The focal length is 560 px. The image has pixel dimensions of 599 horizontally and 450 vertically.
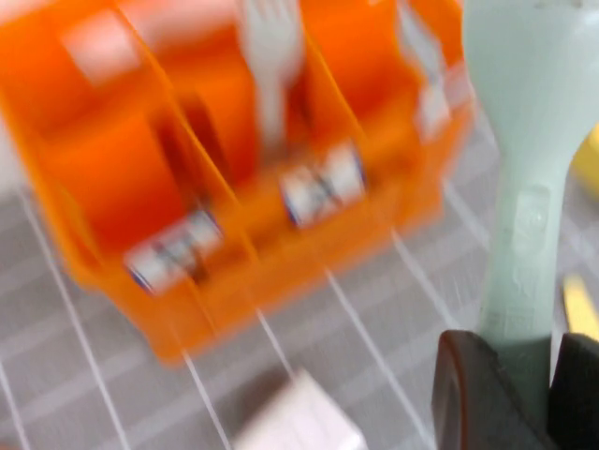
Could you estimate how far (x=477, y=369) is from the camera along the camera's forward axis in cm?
9.3

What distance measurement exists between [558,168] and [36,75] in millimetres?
280

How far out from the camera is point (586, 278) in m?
0.355

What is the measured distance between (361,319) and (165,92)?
6.89 inches

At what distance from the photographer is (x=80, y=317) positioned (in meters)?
0.355

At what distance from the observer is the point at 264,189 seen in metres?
0.242

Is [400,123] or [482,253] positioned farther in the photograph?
[482,253]

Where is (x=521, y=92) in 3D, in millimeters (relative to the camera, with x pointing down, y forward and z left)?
(-27, 111, -44)

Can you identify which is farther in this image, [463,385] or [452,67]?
[452,67]

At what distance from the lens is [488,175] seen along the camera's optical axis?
1.269 ft

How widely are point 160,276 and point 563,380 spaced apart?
16.1 cm

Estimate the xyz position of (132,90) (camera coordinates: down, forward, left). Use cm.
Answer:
(-8.6, 34.4, 9.9)

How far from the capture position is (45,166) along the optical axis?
0.268m

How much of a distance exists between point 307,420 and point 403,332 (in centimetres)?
8.6

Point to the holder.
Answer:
(112, 170)

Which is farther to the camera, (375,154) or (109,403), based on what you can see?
(109,403)

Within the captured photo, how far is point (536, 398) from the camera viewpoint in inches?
4.34

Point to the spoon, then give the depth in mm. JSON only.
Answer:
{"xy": [533, 140], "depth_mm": 113}

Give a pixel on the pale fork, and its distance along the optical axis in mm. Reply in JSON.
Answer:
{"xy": [271, 55], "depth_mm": 282}

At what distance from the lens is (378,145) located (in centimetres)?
26.5
